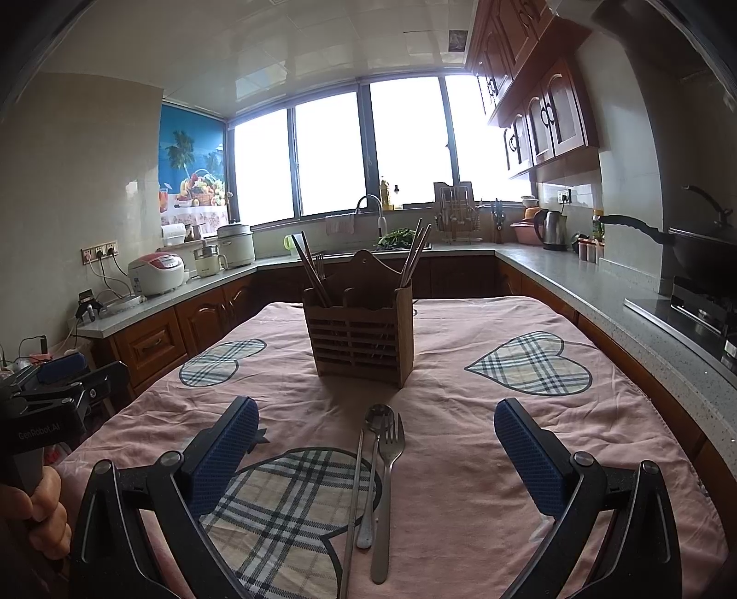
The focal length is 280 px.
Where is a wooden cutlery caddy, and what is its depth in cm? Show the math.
Location: (364, 335)
Opposite edges: (357, 252), (359, 377)
Apparent size = √((359 - 357)² + (377 - 252)²) = 125 px
Actual size ≈ 18.9 cm
Distance from the camera = focal length · actual size / apparent size = 280 · 18.9 / 125 = 42.3 cm
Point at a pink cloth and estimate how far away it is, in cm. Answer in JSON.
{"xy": [466, 525], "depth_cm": 17.6}
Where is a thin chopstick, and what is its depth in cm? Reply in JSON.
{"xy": [357, 471], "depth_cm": 24.9}
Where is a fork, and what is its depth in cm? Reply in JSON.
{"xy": [392, 443], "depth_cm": 28.4}
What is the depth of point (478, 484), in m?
0.214
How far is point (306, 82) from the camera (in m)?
1.757
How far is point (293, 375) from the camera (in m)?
0.440
